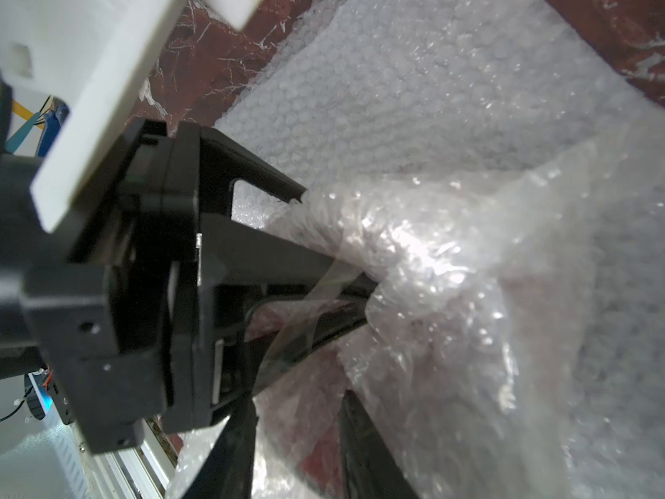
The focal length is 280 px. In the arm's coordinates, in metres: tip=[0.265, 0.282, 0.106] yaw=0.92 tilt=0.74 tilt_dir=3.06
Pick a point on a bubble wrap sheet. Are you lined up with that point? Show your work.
Bubble wrap sheet: pixel (437, 87)
Where the gripper would land if lowered vertically: (308, 397)
Offset right in the image ≈ 0.051 m
Offset up in the image ≈ 0.148 m
Image right, in the arm's axes = (cos(yaw), sin(yaw)) = (cos(0.92), sin(0.92)) = (0.606, 0.796)
Image up, in the arm's axes = (-sin(yaw), cos(yaw)) = (-0.796, 0.606)
Move = offset right × image right + offset up × image up = 0.051 × (0.606, 0.796) + 0.148 × (-0.796, 0.606) = (-0.087, 0.130) m
Target = tip + move = (0.265, 0.282) + (-0.087, 0.130) = (0.178, 0.412) m
Length of the move = √((-0.087)² + 0.130²) = 0.156 m
Lined up (within 0.02 m)? 0.156 ≥ 0.02, so no
